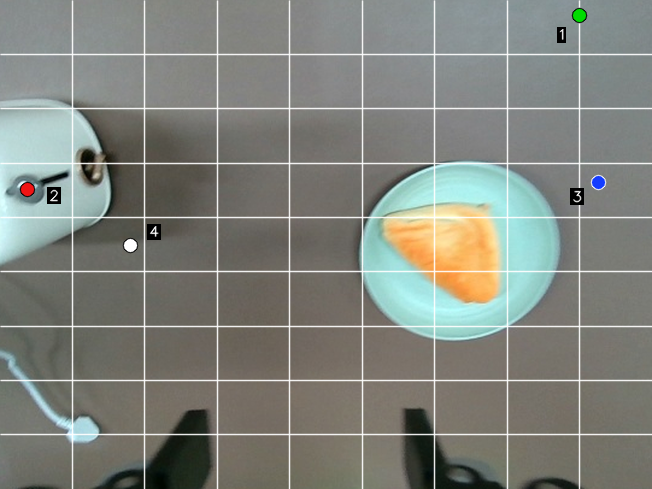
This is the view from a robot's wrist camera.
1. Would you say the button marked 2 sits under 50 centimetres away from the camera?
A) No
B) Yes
B
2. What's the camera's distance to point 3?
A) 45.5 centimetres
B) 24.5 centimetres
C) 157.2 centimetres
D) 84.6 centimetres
A
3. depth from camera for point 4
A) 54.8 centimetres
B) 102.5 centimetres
A
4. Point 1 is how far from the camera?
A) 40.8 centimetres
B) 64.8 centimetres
A
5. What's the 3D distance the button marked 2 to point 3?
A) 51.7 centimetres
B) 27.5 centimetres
A
